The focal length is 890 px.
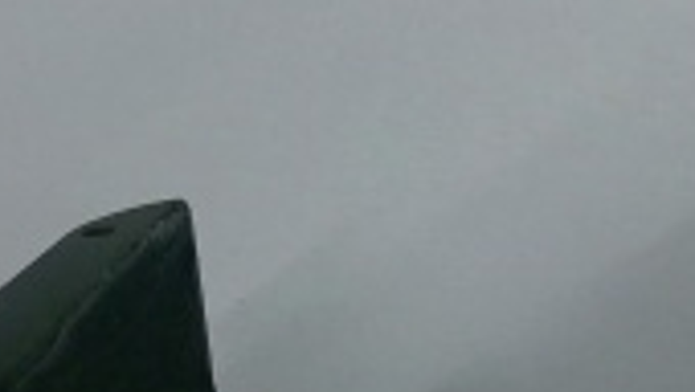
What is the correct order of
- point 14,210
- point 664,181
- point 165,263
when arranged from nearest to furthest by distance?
1. point 165,263
2. point 664,181
3. point 14,210

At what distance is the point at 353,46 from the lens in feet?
0.51

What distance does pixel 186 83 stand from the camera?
164 millimetres

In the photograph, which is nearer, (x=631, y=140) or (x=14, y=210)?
(x=631, y=140)

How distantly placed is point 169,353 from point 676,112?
0.261 ft

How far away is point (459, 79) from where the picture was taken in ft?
0.47

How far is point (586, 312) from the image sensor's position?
0.376 ft

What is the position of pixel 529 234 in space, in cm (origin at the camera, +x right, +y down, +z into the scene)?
(2.6, 0.5, 12.4)

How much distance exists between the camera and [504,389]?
11.2 centimetres

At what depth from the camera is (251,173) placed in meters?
0.15

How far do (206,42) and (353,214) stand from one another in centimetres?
5.1

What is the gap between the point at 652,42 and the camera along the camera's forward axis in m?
0.14

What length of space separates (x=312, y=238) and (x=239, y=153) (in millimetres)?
23

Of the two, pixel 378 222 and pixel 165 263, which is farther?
pixel 378 222

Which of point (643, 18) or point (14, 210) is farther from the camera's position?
point (14, 210)

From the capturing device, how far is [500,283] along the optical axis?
0.12 m

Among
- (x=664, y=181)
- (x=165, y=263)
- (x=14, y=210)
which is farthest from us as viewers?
(x=14, y=210)

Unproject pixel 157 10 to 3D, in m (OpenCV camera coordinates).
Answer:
(-0.034, -0.034, 0.178)

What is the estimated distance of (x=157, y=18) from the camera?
17.7 cm

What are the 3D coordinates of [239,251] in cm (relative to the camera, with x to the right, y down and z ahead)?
(-1.6, 0.9, 14.0)

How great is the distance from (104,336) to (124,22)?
10.7 centimetres

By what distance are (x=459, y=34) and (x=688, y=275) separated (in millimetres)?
59

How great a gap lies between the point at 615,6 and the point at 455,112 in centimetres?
3.1
